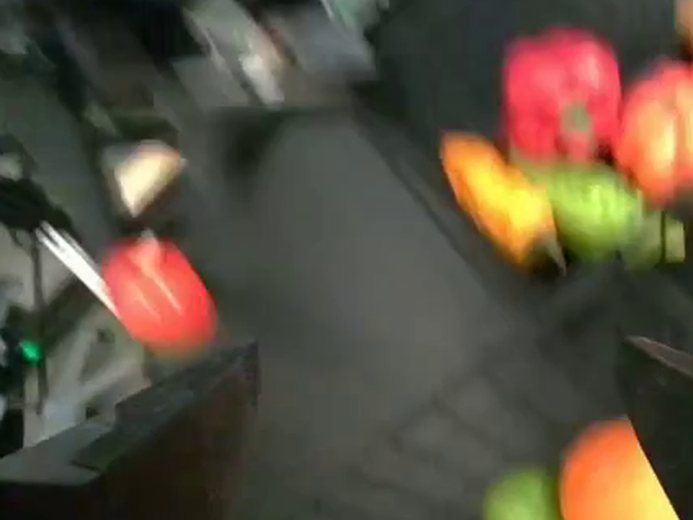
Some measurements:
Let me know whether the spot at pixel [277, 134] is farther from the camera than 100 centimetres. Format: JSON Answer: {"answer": false}
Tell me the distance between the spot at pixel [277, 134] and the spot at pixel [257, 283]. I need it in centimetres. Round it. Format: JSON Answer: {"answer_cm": 19}
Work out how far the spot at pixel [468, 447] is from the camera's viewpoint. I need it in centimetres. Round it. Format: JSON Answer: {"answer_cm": 35}
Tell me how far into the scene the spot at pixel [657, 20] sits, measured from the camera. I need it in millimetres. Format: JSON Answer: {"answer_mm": 388}
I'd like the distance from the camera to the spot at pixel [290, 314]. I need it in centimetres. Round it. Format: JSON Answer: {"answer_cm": 51}
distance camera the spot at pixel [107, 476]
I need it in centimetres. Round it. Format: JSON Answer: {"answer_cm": 6}
